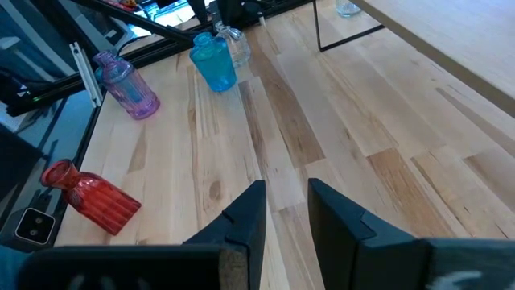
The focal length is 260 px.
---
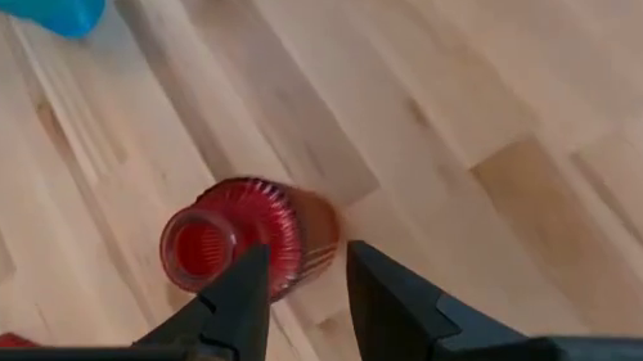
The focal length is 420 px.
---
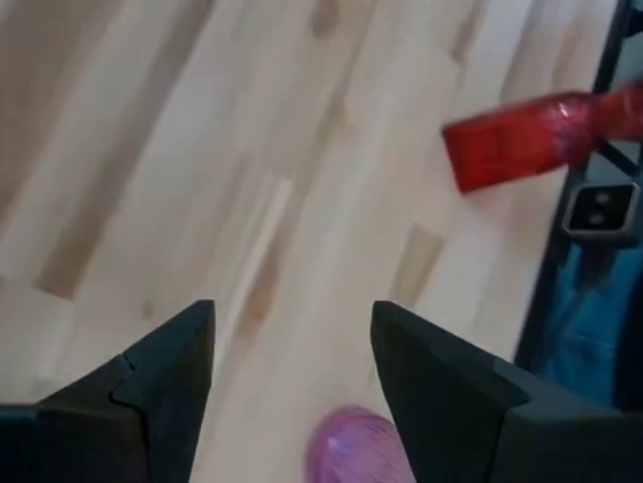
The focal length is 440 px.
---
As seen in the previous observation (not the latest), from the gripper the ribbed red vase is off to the left.
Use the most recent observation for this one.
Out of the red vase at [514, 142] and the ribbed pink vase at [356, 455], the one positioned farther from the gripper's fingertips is the red vase.
